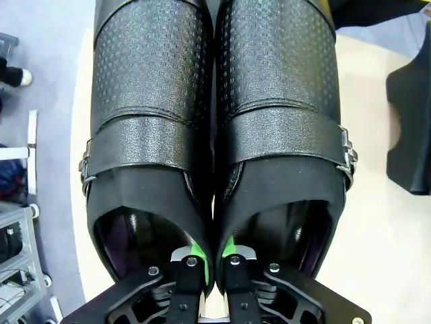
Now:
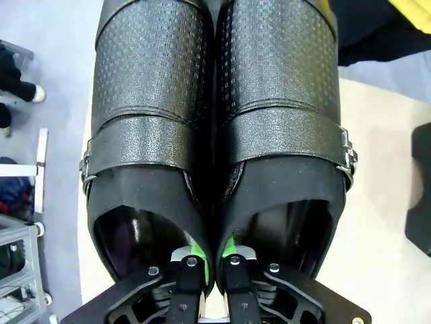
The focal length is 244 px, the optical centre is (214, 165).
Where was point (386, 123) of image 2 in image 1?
[360, 69]
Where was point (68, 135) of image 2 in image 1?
[57, 114]
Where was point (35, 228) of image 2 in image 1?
[30, 210]
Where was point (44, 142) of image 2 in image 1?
[34, 123]
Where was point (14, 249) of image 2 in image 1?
[11, 232]
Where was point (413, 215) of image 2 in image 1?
[392, 156]
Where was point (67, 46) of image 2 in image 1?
[52, 29]
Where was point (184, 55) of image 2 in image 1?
moved
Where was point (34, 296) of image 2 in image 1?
[33, 279]
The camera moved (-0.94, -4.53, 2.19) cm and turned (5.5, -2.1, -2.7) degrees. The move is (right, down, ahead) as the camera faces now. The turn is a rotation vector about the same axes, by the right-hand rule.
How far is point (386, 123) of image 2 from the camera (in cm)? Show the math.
In image 1: (360, 69)
Lens distortion: too large to triangulate
Estimated depth ≈ 28.9 cm
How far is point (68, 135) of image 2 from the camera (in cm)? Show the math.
In image 1: (57, 114)
Lens distortion: too large to triangulate
Estimated depth ≈ 126.9 cm
